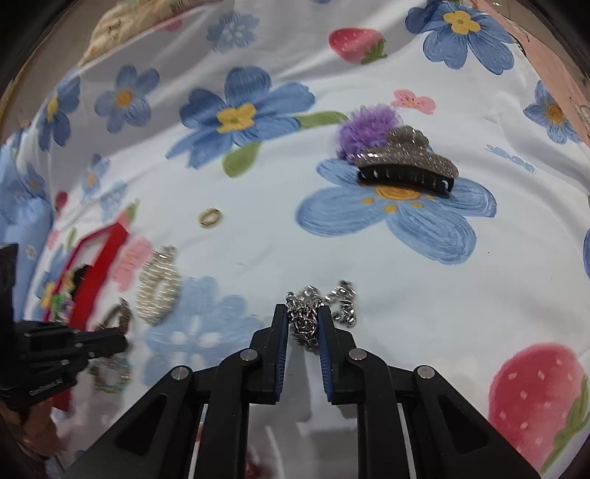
the surface at <346, 114> depth: 28.9 centimeters
the surface at <364, 134> range from camera: 20.5 centimeters
closer: the surface at <230, 86> or the surface at <487, 304>: the surface at <487, 304>
the surface at <110, 281> distance to camera: 21.8 centimeters
Euclidean the surface at <487, 304>–the surface at <346, 114>: 30.6 centimeters
viewer distance to the surface at <212, 79>: 33.3 centimeters
the surface at <360, 302> z distance from camera: 13.2 centimeters
true distance the surface at <110, 281> to the surface at <360, 302>: 29.7 centimeters
